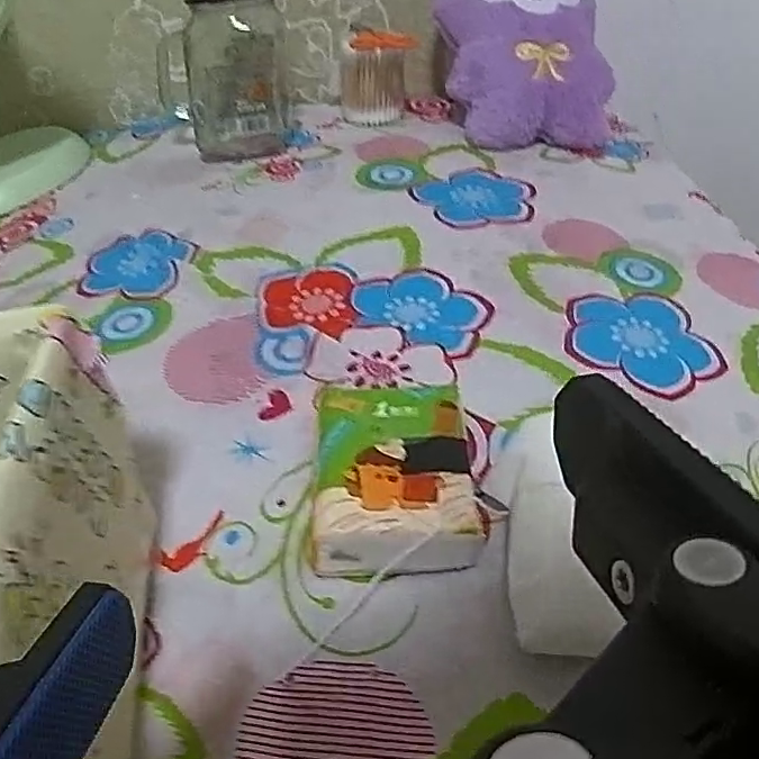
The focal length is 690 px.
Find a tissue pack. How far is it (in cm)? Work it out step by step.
Position in the image: (398, 496)
Endpoints: (315, 480), (472, 479)
Span in pixels = √((472 − 315)² + (480 − 479)²) = 157 px
Real span ≈ 5.2 cm
Depth = focal length × real span / span in pixels = 690 × 5.2 / 157 = 22.9 cm
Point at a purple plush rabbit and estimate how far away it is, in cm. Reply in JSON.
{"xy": [524, 41], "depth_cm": 48.2}
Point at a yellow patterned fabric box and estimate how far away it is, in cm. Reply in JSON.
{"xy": [73, 460], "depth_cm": 16.2}
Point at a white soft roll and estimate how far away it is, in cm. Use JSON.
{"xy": [536, 563], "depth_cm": 20.2}
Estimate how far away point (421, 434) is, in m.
0.242
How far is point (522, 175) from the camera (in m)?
0.475
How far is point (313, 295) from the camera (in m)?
0.355
